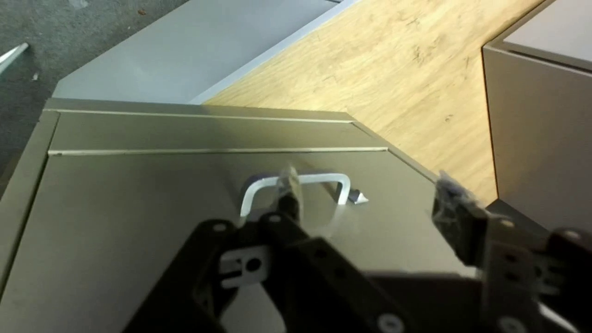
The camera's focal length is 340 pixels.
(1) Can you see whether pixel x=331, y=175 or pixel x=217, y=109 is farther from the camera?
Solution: Pixel x=217, y=109
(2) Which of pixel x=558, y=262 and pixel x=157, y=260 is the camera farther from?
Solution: Pixel x=157, y=260
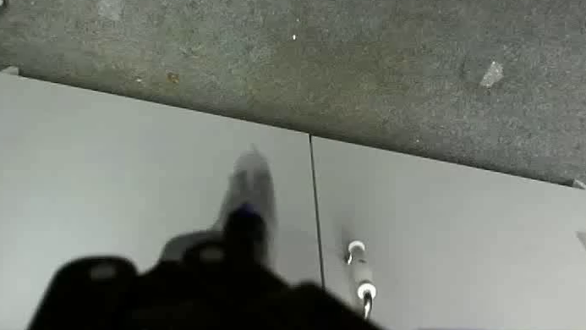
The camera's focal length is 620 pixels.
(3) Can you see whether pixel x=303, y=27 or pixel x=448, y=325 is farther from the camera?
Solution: Pixel x=303, y=27
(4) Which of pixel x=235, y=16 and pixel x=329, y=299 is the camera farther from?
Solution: Pixel x=235, y=16
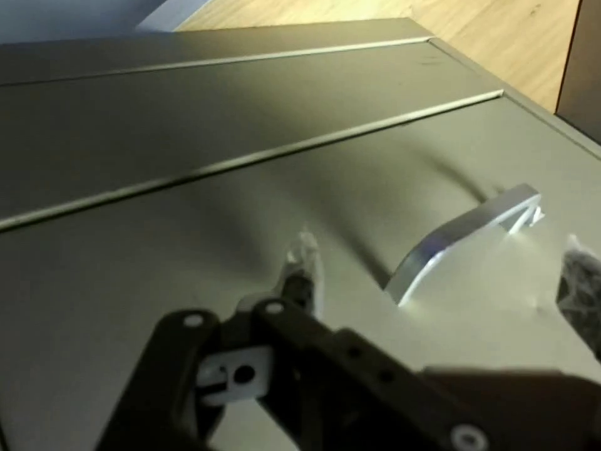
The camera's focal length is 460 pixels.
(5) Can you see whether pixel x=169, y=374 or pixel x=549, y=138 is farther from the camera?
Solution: Pixel x=549, y=138
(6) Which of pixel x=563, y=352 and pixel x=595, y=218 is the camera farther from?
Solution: Pixel x=595, y=218
